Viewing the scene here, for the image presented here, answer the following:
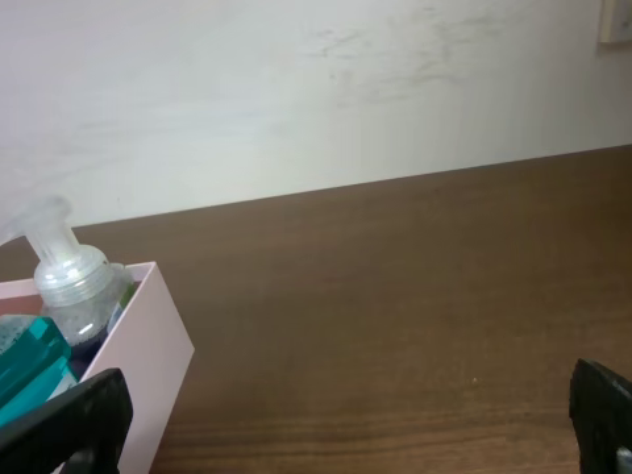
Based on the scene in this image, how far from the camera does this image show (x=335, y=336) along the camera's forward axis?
35.4cm

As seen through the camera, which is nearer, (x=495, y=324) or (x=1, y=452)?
(x=1, y=452)

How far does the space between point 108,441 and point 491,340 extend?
29.2 cm

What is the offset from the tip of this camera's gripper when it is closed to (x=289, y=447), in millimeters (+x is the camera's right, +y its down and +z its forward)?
(-21, 100, 180)

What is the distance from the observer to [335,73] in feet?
1.792

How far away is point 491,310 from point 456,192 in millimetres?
229

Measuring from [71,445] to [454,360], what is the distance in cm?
27.9

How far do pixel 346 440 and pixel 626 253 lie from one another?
1.003ft

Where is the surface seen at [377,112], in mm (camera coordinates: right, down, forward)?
(83, -166, 568)

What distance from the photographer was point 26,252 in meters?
0.622

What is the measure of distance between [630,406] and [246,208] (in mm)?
563

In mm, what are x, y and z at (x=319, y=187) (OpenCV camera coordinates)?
(6, -72, 626)

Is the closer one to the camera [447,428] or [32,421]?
[32,421]

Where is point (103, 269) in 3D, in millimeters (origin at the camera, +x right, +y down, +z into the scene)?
(-136, 21, 278)

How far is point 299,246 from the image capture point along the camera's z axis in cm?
49.0

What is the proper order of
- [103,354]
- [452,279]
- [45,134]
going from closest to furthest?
[103,354] → [452,279] → [45,134]

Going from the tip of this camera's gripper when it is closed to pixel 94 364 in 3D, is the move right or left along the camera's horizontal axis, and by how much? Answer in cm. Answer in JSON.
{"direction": "left", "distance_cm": 12.6}

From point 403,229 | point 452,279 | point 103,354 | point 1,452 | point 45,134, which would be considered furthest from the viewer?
point 45,134

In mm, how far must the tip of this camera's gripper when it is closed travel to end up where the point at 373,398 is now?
217

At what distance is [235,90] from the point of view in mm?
563

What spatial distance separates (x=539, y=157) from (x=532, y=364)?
1.287 feet

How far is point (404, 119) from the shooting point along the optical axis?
1.871 feet

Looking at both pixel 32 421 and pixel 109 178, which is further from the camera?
pixel 109 178

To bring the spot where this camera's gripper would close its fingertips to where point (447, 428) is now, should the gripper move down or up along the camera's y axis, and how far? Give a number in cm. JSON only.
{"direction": "down", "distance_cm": 8.6}

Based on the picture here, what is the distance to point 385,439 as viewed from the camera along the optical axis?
26.6cm

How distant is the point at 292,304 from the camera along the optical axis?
1.320 feet

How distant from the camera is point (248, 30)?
52.7cm
